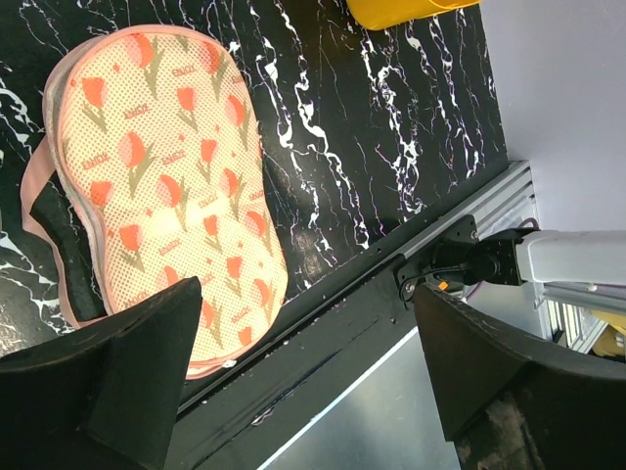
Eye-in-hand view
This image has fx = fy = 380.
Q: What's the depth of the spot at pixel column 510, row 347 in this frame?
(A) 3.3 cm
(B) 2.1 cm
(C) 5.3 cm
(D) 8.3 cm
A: D
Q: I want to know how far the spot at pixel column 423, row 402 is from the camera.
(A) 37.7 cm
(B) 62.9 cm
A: B
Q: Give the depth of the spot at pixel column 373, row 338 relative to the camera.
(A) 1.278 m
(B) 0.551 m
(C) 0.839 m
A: B
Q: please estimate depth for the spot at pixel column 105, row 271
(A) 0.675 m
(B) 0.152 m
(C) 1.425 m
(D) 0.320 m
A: D
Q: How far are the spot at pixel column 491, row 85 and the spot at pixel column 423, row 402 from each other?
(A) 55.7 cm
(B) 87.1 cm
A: A
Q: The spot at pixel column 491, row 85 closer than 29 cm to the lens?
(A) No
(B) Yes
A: A
